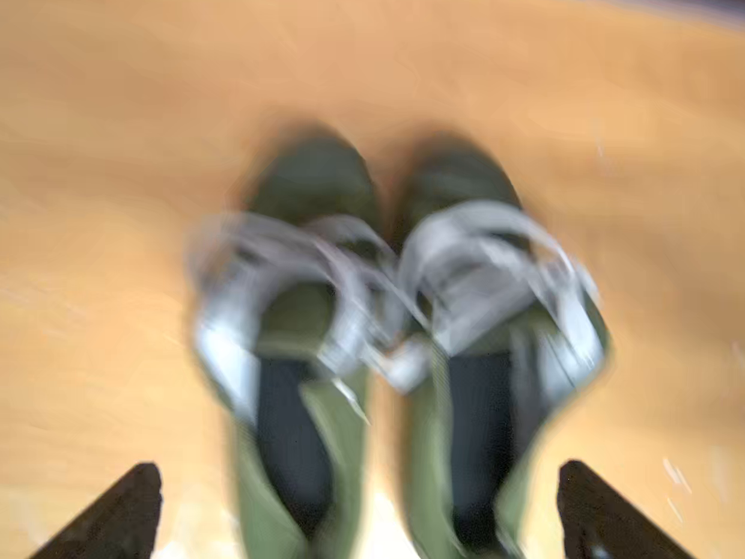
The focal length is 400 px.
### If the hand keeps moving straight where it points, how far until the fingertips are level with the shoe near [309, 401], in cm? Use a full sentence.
Looking down the gripper's axis, the fingertips are behind the shoe near [309, 401] by 10.2 centimeters.

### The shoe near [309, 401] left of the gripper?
yes

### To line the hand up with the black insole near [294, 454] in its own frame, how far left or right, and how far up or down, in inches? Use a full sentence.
The sideways and vertical offset from the gripper's axis to the black insole near [294, 454] is 1.1 inches left and 4.2 inches down.

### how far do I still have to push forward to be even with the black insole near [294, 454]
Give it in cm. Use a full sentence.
For the fingertips to be even with the black insole near [294, 454], the arm must advance 8.9 centimeters.

